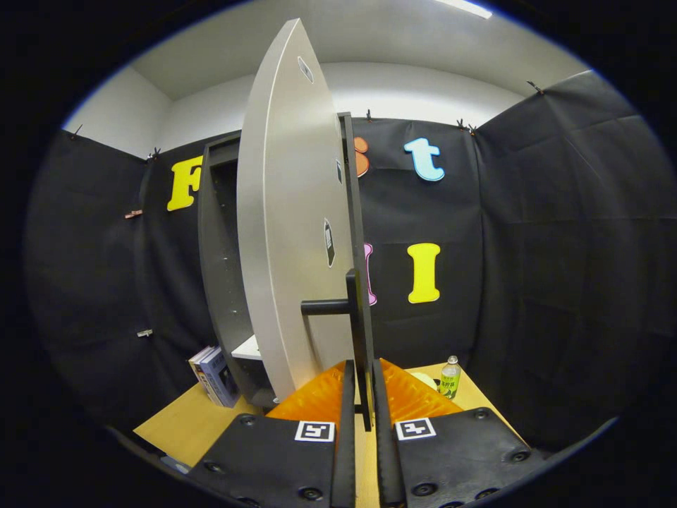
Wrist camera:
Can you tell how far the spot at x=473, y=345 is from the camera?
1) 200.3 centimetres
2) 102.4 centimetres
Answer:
2)
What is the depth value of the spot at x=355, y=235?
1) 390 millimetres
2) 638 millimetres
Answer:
1)
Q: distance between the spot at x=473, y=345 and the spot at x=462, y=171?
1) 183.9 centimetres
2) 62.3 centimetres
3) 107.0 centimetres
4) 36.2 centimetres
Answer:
3)
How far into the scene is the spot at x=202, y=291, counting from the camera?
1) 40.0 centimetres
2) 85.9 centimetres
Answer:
2)
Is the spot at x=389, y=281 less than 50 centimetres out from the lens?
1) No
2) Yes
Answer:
1)
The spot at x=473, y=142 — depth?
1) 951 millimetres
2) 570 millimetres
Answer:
1)
